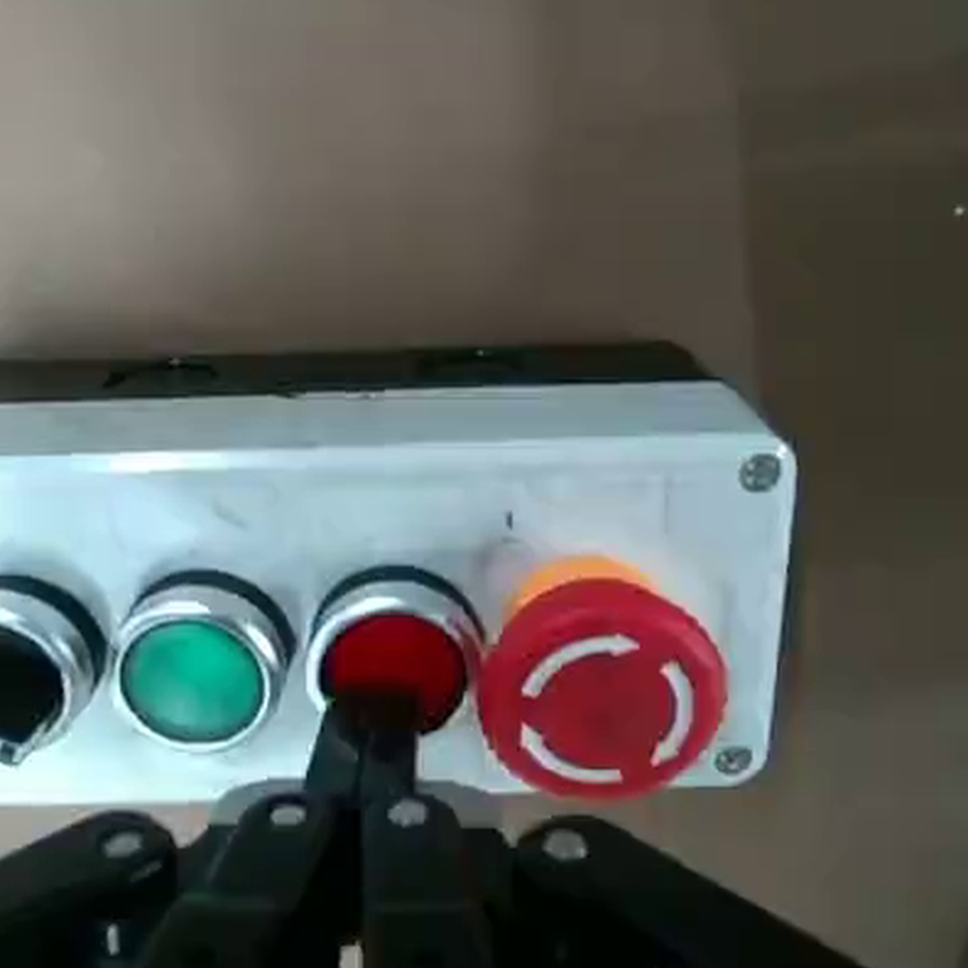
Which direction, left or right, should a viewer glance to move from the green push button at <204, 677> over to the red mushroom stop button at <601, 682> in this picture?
Right
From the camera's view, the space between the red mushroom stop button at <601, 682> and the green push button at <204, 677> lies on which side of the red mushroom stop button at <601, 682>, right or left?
Left
